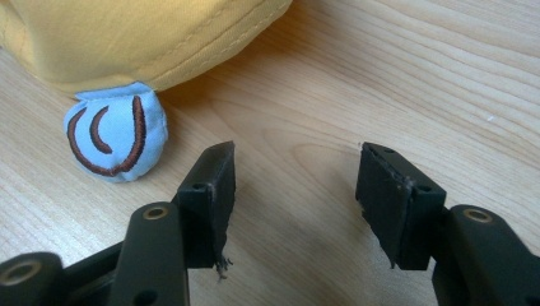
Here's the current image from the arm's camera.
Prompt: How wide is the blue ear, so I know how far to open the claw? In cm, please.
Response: 3.6 centimetres

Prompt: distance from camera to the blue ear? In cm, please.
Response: 10.2 centimetres

